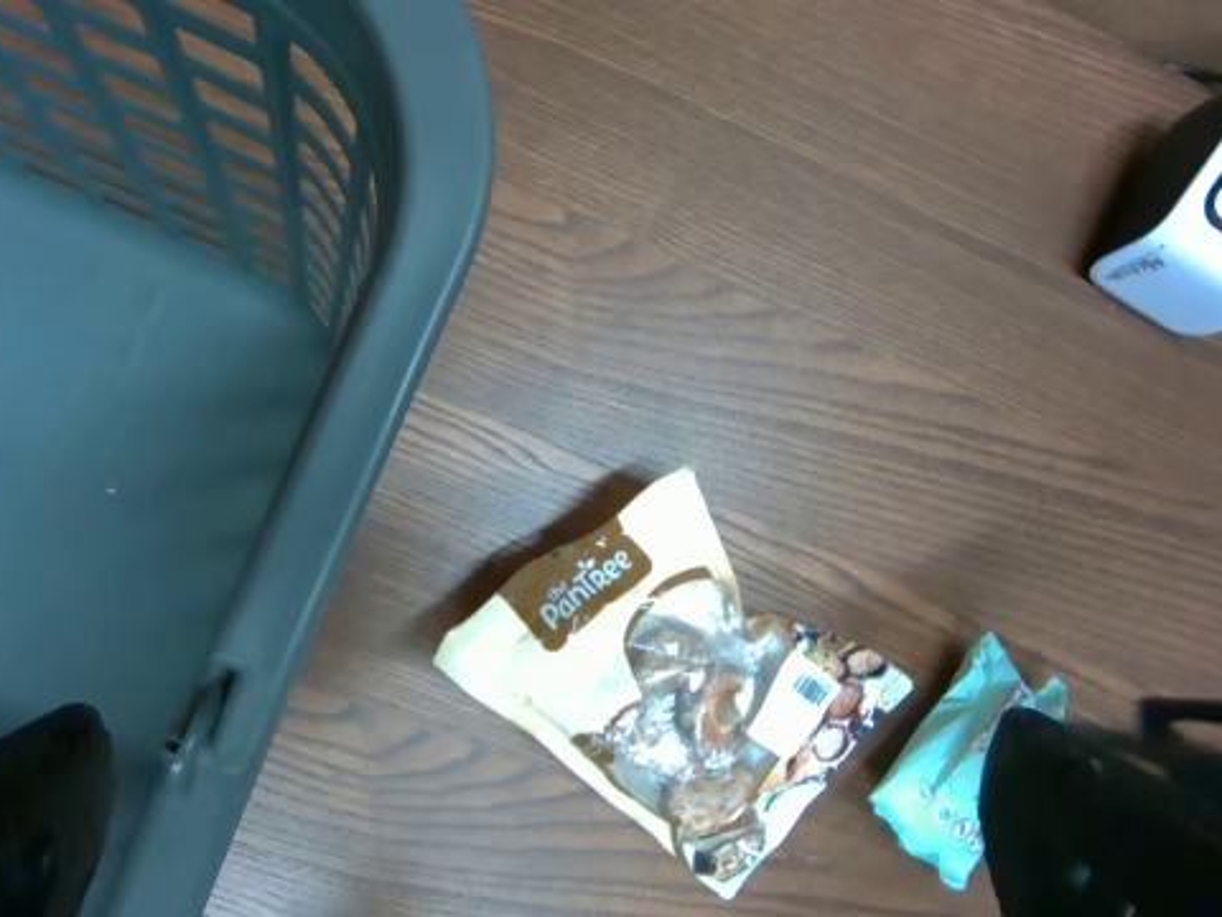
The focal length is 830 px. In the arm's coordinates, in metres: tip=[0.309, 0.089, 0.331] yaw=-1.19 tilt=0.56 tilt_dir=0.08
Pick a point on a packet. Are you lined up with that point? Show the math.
Packet: pixel (698, 704)
Where the gripper would land: (413, 575)
Gap right in the image ≈ 0.142 m
Gap up in the image ≈ -0.062 m
Image right, in the arm's axes = (cos(yaw), sin(yaw)) = (cos(-1.19), sin(-1.19)) = (0.372, -0.928)
Image up, in the arm's axes = (-sin(yaw), cos(yaw)) = (0.928, 0.372)
Move = gap right × image right + gap up × image up = 0.142 × (0.372, -0.928) + (-0.062) × (0.928, 0.372) = (-0.005, -0.155) m
New position = tip + move = (0.309, 0.089) + (-0.005, -0.155) = (0.304, -0.066) m
Distance to move = √((-0.005)² + (-0.155)²) = 0.155 m
Lined up (within 0.02 m)? 0.155 ≥ 0.02, so no
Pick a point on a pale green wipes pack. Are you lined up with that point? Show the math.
Pale green wipes pack: pixel (925, 798)
Where the gripper would land: (413, 575)
Gap right in the image ≈ 0.271 m
Gap up in the image ≈ -0.117 m
Image right, in the arm's axes = (cos(yaw), sin(yaw)) = (cos(-1.19), sin(-1.19)) = (0.372, -0.928)
Image up, in the arm's axes = (-sin(yaw), cos(yaw)) = (0.928, 0.372)
Move = gap right × image right + gap up × image up = 0.271 × (0.372, -0.928) + (-0.117) × (0.928, 0.372) = (-0.008, -0.295) m
New position = tip + move = (0.309, 0.089) + (-0.008, -0.295) = (0.301, -0.206) m
Distance to move = √((-0.008)² + (-0.295)²) = 0.295 m
Lined up (within 0.02 m)? 0.295 ≥ 0.02, so no
